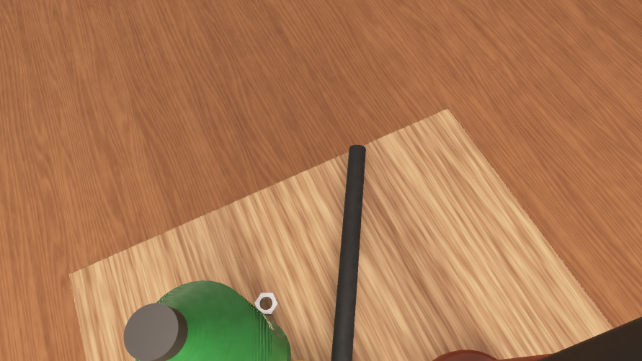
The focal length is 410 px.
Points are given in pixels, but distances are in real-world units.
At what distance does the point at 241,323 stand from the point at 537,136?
134.5 centimetres

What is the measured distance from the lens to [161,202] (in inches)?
51.56

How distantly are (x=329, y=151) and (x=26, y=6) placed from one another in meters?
1.463

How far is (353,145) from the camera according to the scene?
0.600 m

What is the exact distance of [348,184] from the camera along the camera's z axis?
576 mm

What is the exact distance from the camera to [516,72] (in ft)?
4.838

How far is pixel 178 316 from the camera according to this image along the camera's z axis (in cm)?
23.1

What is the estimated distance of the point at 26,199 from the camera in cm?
133.3

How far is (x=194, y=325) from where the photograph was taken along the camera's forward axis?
0.820ft

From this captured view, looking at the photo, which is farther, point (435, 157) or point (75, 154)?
point (75, 154)

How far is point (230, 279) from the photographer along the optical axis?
21.53 inches

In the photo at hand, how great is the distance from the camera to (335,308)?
0.526 metres

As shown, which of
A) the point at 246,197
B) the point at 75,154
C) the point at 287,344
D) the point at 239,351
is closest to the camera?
the point at 239,351

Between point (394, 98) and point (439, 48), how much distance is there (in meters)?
0.289

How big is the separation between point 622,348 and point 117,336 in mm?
537

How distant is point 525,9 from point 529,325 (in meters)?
1.488

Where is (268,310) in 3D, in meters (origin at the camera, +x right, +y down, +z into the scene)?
(-0.066, 0.164, 0.514)

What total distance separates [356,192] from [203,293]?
315 millimetres

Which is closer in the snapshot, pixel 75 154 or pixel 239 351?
pixel 239 351

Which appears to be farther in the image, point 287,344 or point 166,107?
point 166,107

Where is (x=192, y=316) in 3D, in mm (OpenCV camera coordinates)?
(-79, 84, 253)

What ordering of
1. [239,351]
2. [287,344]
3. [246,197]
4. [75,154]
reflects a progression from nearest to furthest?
[239,351] < [287,344] < [246,197] < [75,154]

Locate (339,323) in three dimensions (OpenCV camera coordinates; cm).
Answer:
(2.2, 17.3, 49.5)
